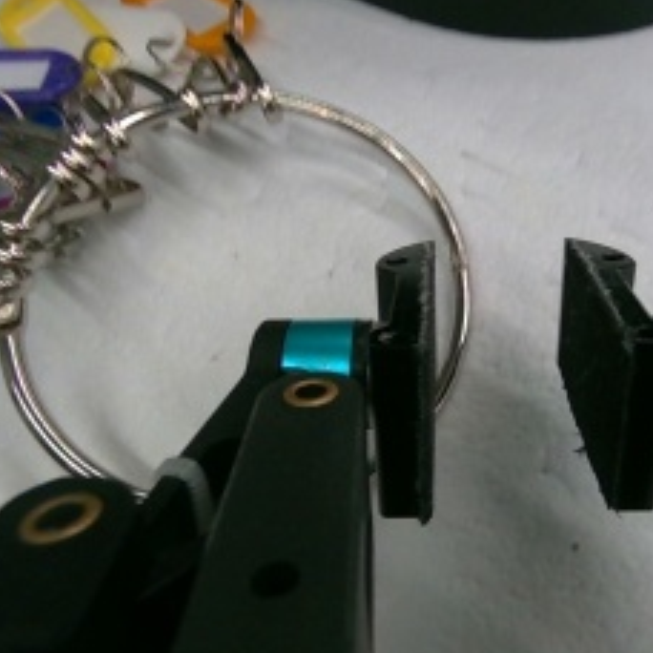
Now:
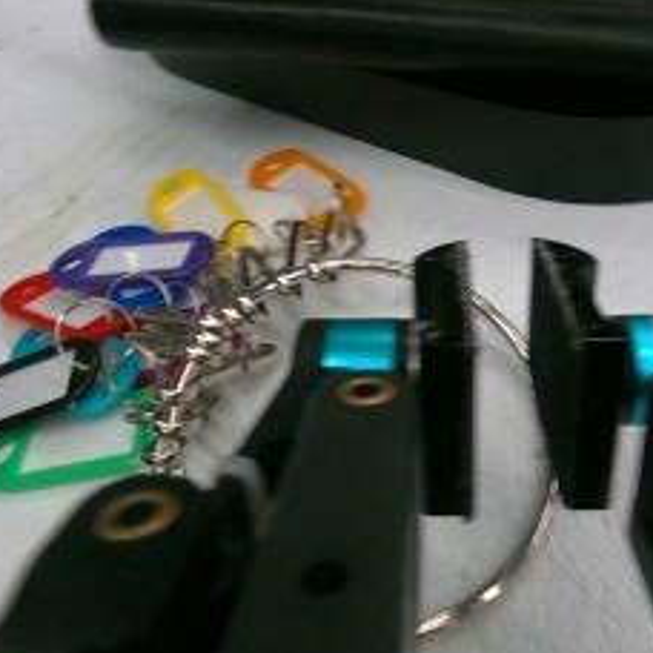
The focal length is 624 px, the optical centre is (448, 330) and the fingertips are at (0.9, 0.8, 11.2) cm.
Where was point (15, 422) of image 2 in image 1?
out of view
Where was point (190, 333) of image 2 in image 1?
[55, 151]
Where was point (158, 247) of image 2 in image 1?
[3, 65]
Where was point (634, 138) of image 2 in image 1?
out of view
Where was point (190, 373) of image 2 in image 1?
[41, 204]
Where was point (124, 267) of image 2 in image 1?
out of view
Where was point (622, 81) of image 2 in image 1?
out of view
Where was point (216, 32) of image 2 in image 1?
out of view
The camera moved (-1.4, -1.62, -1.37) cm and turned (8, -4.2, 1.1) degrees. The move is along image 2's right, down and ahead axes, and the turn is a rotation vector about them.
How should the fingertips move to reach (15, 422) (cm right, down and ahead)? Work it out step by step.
In image 1: out of view, so can't triangulate
Estimated depth ≈ 14.8 cm
Right of the camera = (x - centre x) · depth / focal length = (15 - 448) · 14.8 / 624 = -10.3 cm
Down from the camera = (y - centre y) · depth / focal length = (422 - 330) · 14.8 / 624 = 2.2 cm
From the fingertips = (right, down, depth) - fingertips = (-10.3, 2.2, 14.8) - (0.9, 0.8, 11.2) = (-11.2, 1.4, 3.6) cm
Is that point where the fingertips would close? no
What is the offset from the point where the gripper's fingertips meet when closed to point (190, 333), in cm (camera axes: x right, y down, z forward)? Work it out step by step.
In image 1: (55, 151)
Lens distortion: small
Corrected for the turn = (55, 151) rotated by (-8, 4.2, -1.1) degrees = (124, 254)
Parallax in y = 254 - 333 = -79 px
Pixels from centre = 254 - 330 = -76 px
Depth = (focal length · move down - pixels from centre · move ahead) / parallax = (624 · (-1.62) - (-76) · (-1.37)) / (-79) = (-1010.88 - 104.12) / (-79) = -1115 / (-79) = 14.1 cm
Right of the camera = (x - centre x) · depth / focal length = (190 - 448) · 14.1 / 624 = -5.8 cm
Down from the camera = (y - centre y) · depth / focal length = (333 - 330) · 14.1 / 624 = 0.1 cm
From the fingertips = (right, down, depth) - fingertips = (-5.8, 0.1, 14.1) - (0.9, 0.8, 11.2) = (-6.7, -0.7, 2.9) cm
Is that point where the fingertips would close? no
